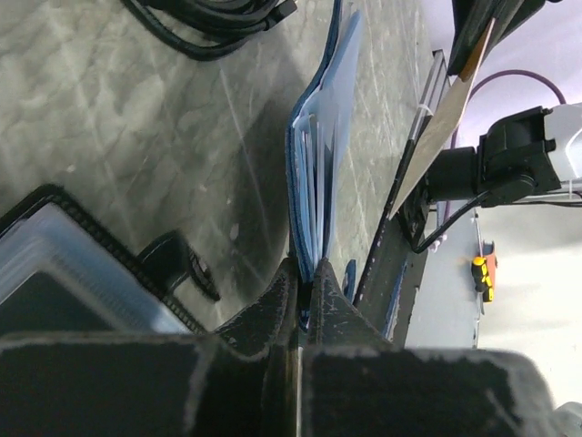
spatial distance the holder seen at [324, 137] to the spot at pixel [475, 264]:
28.0in
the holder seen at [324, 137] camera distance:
5.9in
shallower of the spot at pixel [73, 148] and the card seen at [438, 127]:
The spot at pixel [73, 148]
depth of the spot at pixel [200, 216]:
7.3in
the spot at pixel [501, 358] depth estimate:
1.2in
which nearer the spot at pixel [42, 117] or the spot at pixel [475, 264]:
The spot at pixel [42, 117]
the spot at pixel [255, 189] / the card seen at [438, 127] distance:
4.0in
